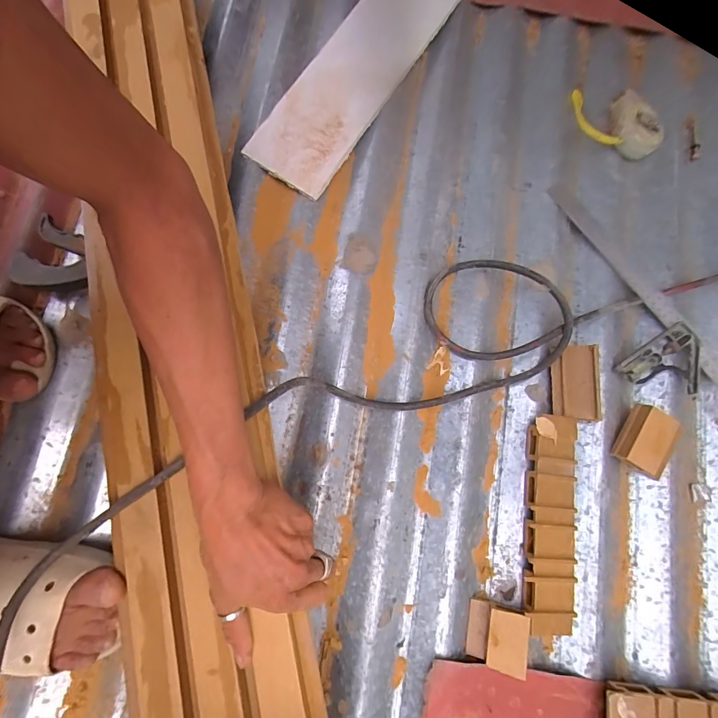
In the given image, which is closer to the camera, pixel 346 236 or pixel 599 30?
pixel 346 236

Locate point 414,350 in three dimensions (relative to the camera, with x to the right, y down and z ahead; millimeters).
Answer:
(63, -10, 450)

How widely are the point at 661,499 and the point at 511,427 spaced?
0.174 metres

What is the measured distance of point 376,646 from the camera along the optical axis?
1.273 ft

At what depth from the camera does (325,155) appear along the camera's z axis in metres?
0.499

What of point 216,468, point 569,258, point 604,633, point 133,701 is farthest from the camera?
point 569,258

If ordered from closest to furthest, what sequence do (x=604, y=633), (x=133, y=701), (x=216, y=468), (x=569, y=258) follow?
(x=216, y=468) < (x=133, y=701) < (x=604, y=633) < (x=569, y=258)

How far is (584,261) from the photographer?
49.1 cm

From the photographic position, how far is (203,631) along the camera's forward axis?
326 mm

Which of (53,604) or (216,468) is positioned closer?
(216,468)

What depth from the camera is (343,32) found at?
497 mm

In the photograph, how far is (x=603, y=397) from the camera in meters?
0.447

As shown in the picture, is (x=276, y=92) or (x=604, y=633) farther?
(x=276, y=92)

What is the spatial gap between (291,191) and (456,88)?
0.783ft

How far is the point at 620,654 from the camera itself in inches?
15.95

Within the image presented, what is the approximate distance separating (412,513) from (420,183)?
1.300 ft

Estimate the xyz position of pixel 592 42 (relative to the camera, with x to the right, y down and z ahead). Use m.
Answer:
(0.314, -0.427, 0.534)

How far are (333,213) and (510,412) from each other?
1.049 ft

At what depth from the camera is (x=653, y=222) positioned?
1.634 ft

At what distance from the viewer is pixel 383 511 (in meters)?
0.414

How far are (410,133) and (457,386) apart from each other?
0.334m

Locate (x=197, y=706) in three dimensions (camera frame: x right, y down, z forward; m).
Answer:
(-0.132, 0.282, 0.312)

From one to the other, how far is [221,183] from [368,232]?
0.175 m
